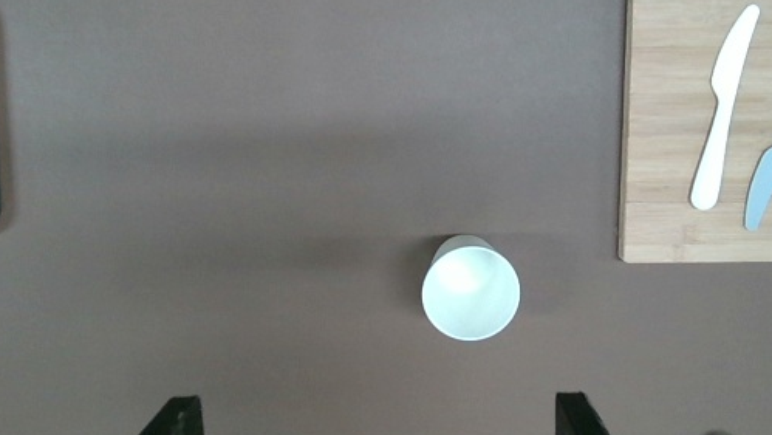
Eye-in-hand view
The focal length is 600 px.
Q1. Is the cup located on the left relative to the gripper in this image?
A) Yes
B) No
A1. B) No

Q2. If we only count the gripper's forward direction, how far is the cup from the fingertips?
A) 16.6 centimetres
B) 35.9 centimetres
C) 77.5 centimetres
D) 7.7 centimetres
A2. B) 35.9 centimetres

